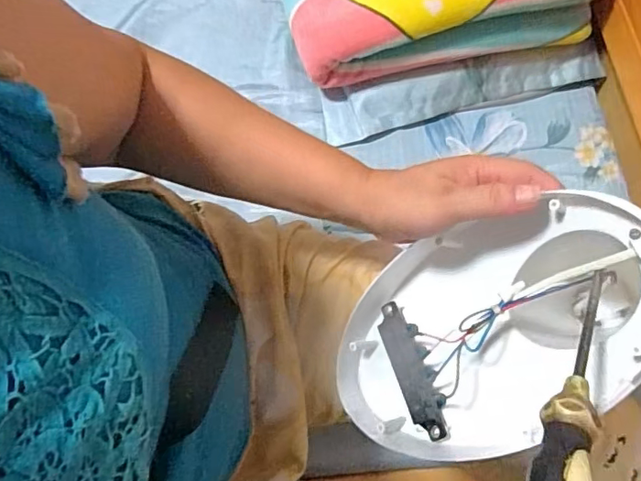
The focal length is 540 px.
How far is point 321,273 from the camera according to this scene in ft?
1.530

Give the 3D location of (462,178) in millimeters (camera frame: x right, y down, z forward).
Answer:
(88, -39, 326)

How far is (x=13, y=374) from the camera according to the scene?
23.4 centimetres

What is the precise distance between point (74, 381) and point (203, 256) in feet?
0.650

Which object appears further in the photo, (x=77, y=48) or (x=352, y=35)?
(x=352, y=35)

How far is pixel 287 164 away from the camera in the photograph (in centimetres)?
36.2

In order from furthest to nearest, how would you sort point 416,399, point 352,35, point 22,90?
point 352,35 > point 416,399 > point 22,90

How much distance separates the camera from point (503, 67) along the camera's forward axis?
709mm

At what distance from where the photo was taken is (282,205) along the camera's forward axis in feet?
1.258

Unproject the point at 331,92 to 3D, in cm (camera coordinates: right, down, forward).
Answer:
(1.5, -20.0, 72.0)

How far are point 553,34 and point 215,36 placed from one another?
0.466 meters

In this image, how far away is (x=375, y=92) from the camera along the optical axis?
2.302ft

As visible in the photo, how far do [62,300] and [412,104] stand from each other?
1.816 ft

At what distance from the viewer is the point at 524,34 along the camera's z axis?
0.659 metres

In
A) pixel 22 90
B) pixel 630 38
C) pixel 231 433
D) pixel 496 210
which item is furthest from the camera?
pixel 630 38

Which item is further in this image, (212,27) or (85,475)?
(212,27)

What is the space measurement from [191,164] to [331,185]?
100 millimetres

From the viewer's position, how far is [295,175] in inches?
14.23

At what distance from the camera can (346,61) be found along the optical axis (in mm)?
651

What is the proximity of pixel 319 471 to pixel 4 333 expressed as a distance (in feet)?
1.424

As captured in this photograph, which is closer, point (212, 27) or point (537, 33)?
point (537, 33)

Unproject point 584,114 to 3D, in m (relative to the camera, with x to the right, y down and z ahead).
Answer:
(0.380, -0.181, 0.735)

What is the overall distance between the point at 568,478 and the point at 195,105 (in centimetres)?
30.1
